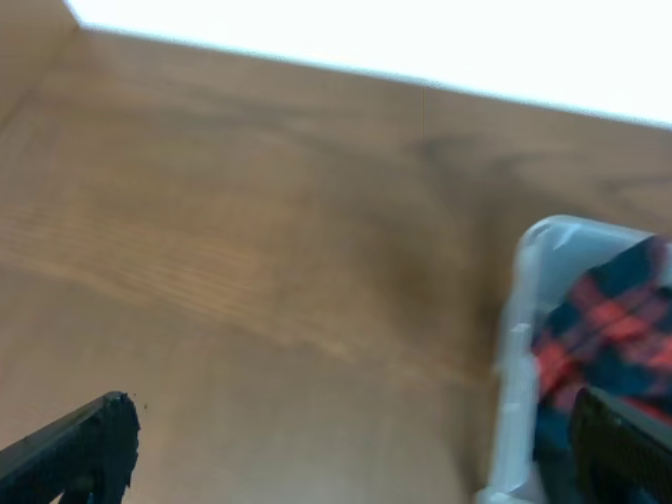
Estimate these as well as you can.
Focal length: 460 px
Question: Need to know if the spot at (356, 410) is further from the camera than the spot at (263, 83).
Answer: nope

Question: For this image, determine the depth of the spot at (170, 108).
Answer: 56.5 cm

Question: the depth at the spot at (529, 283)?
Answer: 29.9 cm

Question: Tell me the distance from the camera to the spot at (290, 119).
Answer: 54.3 cm

